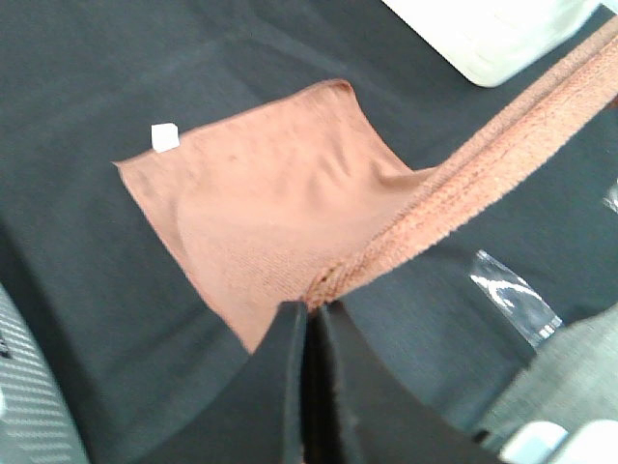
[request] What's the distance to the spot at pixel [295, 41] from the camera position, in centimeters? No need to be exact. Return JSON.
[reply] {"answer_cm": 67}
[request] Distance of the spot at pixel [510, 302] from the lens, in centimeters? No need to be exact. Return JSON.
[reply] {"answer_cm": 53}
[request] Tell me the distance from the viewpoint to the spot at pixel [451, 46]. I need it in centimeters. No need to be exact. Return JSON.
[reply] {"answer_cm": 67}
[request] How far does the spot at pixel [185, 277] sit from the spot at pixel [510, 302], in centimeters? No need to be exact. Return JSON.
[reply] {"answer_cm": 36}
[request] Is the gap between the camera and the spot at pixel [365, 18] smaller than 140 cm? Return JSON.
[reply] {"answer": true}
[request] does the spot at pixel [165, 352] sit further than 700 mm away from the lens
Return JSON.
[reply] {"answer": false}
